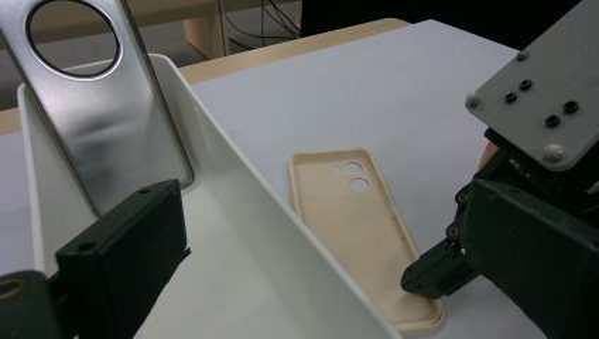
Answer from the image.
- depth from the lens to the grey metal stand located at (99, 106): 223mm
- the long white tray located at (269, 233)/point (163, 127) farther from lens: point (163, 127)
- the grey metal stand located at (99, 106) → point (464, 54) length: 526mm
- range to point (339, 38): 588mm
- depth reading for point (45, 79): 205mm
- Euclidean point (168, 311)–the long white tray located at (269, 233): 89mm
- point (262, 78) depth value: 422mm
